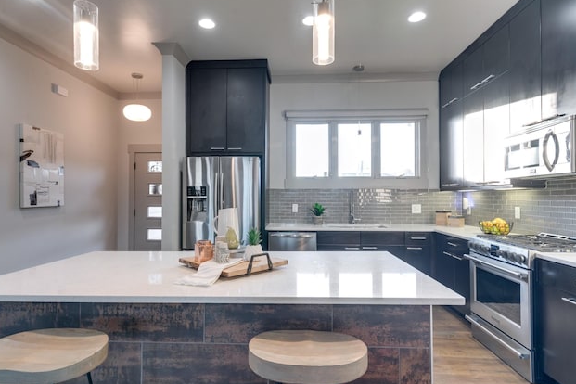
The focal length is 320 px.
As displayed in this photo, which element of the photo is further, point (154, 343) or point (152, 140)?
point (152, 140)

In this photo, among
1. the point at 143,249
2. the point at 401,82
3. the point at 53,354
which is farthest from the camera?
the point at 143,249

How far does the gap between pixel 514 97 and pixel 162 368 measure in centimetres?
320

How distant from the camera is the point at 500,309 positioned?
2.44 meters

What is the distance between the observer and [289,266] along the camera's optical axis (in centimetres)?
178

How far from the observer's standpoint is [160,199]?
202 inches

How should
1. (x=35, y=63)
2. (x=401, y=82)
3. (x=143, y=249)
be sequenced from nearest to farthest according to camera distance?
(x=35, y=63)
(x=401, y=82)
(x=143, y=249)

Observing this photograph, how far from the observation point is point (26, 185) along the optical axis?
329cm

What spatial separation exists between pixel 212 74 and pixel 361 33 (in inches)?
68.7

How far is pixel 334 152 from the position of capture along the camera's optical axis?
4.28 metres

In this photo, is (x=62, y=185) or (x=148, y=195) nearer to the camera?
(x=62, y=185)

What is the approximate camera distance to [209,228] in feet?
11.4

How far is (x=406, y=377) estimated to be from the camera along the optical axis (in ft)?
4.51

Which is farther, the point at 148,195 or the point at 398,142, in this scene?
the point at 148,195

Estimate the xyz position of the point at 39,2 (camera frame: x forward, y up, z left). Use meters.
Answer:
(2.65, 1.57, 2.06)

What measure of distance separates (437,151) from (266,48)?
2515 mm

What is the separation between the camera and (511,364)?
7.57 feet

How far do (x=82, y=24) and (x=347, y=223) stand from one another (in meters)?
3.45

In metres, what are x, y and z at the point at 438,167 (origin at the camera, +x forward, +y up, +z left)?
(4.16, 0.32, -1.96)

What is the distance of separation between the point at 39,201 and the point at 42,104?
42.9 inches

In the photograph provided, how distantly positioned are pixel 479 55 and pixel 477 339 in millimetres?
2730

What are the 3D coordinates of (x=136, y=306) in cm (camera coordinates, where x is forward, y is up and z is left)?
(144, -51, 68)

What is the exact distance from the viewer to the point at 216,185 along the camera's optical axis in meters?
3.52
